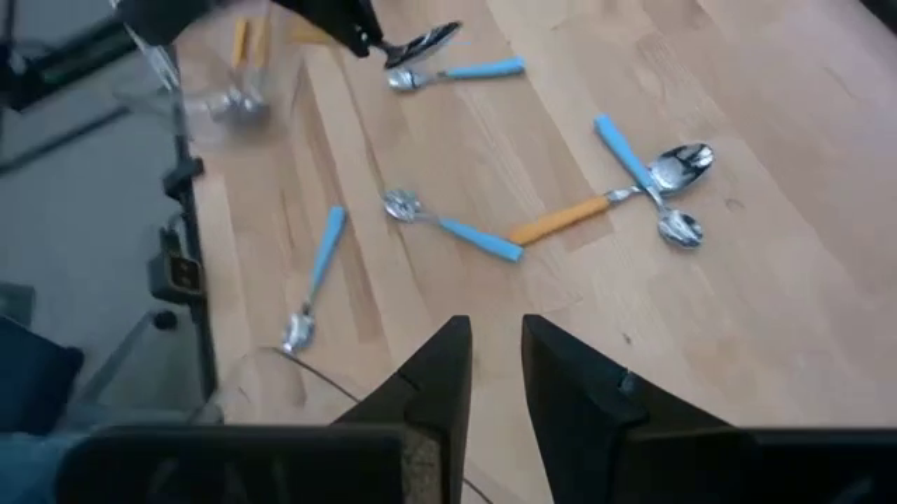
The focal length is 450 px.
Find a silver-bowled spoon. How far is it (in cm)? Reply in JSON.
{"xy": [680, 230], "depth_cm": 38.4}
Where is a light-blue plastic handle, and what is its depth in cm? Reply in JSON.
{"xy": [496, 245], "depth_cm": 42.7}
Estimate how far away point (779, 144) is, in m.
0.397
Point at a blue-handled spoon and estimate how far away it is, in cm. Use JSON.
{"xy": [400, 200], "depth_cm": 46.9}
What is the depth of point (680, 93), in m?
0.437
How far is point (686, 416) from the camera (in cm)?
6.0
